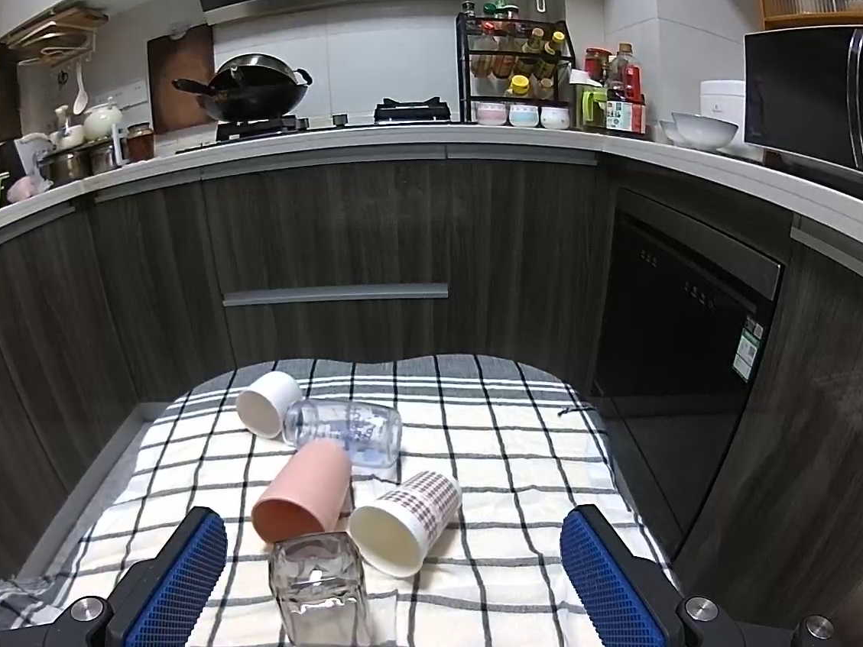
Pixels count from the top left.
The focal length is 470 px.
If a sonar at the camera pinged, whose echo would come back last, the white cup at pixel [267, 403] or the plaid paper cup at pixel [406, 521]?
The white cup

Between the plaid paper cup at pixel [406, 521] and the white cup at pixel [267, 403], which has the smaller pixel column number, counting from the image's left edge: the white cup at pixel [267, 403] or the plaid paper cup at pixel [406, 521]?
The white cup

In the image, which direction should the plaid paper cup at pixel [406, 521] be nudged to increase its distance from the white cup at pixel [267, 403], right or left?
Right

